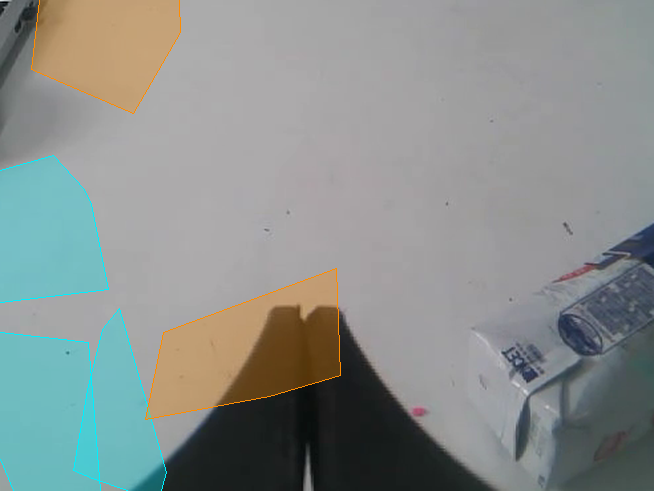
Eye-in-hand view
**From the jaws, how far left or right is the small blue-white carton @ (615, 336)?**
Right 9.3 cm.

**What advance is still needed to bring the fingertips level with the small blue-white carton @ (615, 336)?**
~6.4 cm.

